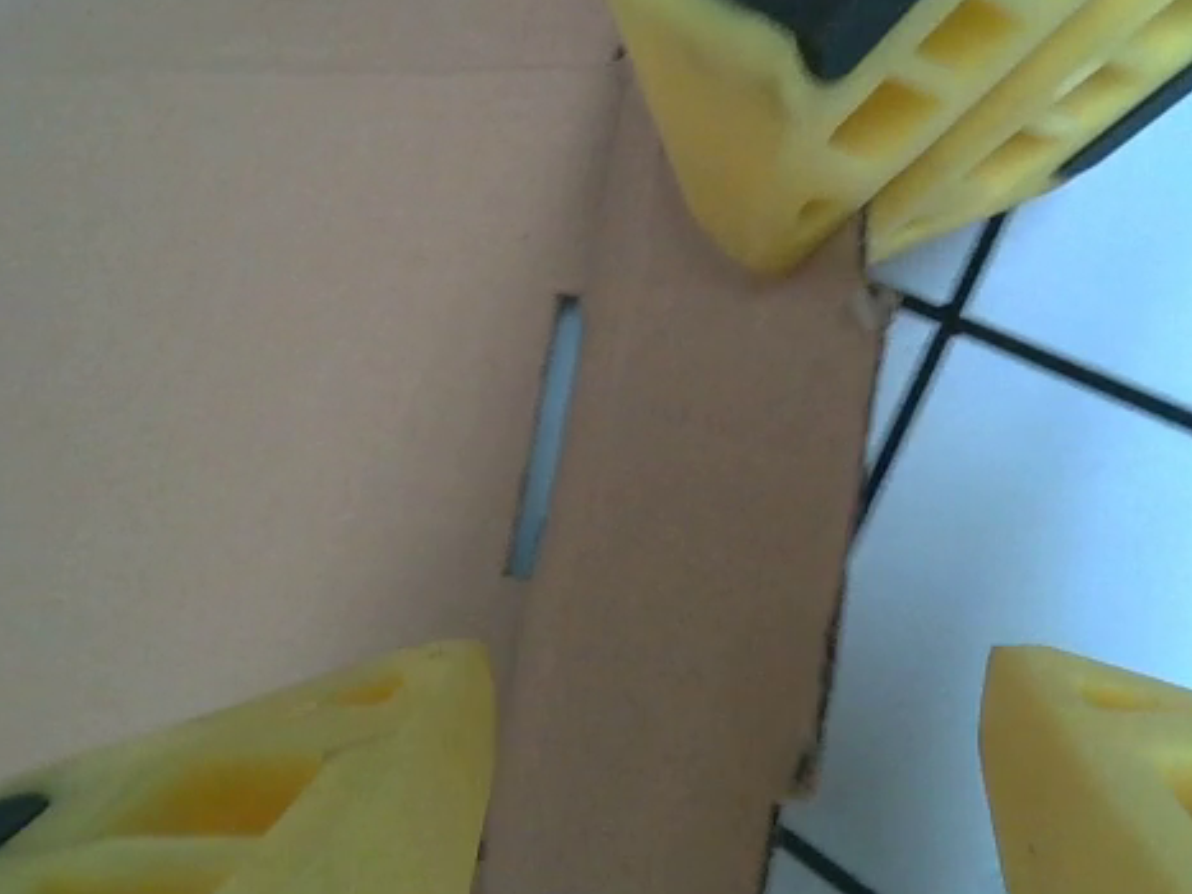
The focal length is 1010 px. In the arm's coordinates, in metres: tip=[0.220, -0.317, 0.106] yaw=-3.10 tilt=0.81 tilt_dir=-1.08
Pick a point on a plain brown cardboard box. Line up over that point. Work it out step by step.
Plain brown cardboard box: at (261, 210)
Going straight down, the gripper lands at: (951, 640)
Offset right in the picture ≈ -0.184 m
Offset up in the picture ≈ 0.109 m
Picture right, in the arm's axes = (cos(yaw), sin(yaw)) = (cos(-3.10), sin(-3.10)) = (-0.999, -0.042)
Picture up, in the arm's axes = (-sin(yaw), cos(yaw)) = (0.042, -0.999)
Move = offset right * picture right + offset up * picture up = -0.184 * (-0.999, -0.042) + 0.109 * (0.042, -0.999) = (0.188, -0.101) m
Target = tip + move = (0.220, -0.317) + (0.188, -0.101) = (0.408, -0.418) m
Distance to move = sqrt(0.188^2 + (-0.101)^2) = 0.213 m
Lined up before moving (within 0.02 m)? 0.213 >= 0.02, so no
